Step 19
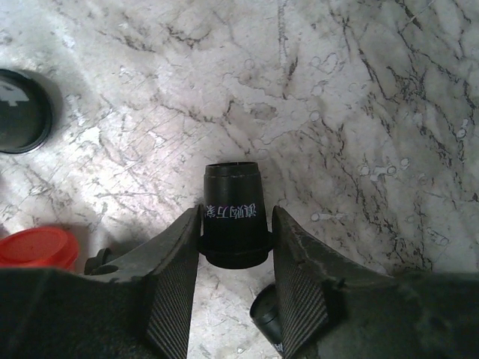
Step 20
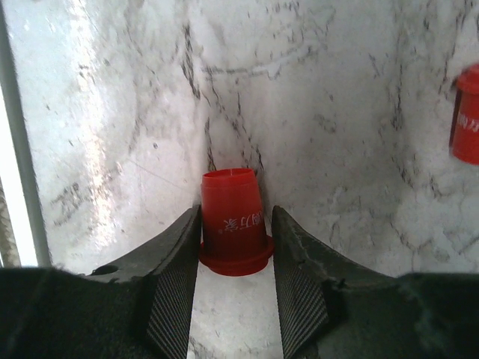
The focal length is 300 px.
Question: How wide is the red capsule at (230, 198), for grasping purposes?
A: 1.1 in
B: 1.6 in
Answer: A

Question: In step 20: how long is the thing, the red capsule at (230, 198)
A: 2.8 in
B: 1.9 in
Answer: B

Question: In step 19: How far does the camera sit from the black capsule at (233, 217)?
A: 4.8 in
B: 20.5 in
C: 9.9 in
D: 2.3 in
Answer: A

